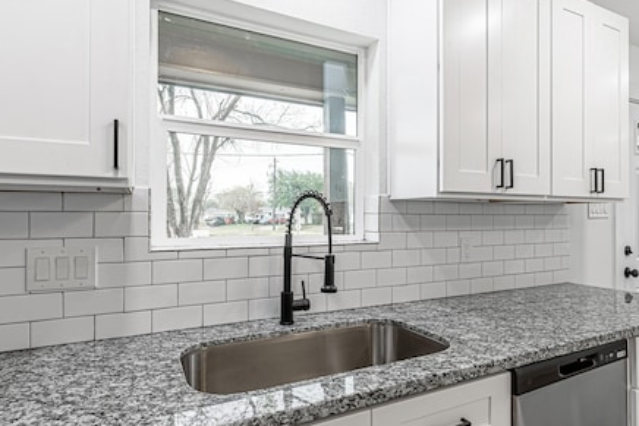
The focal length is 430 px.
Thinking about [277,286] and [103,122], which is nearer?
[103,122]

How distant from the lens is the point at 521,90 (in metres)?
1.74

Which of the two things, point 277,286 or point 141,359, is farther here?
point 277,286

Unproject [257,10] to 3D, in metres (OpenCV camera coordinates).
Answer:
(-0.23, -0.77, 1.65)

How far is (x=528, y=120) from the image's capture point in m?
1.77

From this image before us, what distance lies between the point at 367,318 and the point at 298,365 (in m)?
0.31

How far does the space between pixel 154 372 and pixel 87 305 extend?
41 cm

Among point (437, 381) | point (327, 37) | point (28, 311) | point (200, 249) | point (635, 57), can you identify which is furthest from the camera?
point (635, 57)

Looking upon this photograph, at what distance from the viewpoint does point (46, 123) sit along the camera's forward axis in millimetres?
1014

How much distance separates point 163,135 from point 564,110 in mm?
1678

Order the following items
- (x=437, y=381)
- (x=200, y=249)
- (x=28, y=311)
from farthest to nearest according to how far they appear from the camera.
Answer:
(x=200, y=249)
(x=28, y=311)
(x=437, y=381)

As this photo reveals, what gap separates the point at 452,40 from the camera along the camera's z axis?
1.59m

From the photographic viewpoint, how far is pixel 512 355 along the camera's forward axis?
46.6 inches

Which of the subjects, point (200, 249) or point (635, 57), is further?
point (635, 57)

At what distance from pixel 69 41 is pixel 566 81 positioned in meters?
1.88

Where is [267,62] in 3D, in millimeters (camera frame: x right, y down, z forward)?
(-210, -620, 1784)

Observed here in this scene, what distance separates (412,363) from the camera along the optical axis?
113 cm

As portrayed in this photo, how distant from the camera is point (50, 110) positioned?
102 centimetres

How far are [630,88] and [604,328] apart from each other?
218cm

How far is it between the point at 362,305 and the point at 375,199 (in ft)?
1.49

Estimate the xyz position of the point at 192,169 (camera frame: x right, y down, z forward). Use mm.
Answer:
(-472, -165, 1643)

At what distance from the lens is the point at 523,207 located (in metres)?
2.27

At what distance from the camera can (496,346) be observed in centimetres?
126
